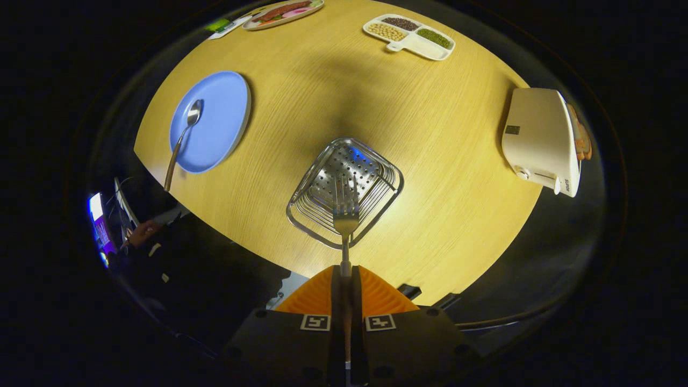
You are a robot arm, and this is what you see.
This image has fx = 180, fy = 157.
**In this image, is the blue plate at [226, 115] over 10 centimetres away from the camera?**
Yes.

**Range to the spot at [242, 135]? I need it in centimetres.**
About 22.7 centimetres.

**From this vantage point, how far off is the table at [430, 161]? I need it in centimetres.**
About 23.3 centimetres.

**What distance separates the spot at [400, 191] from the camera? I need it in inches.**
About 9.4 inches.

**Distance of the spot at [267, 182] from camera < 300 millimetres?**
Yes.

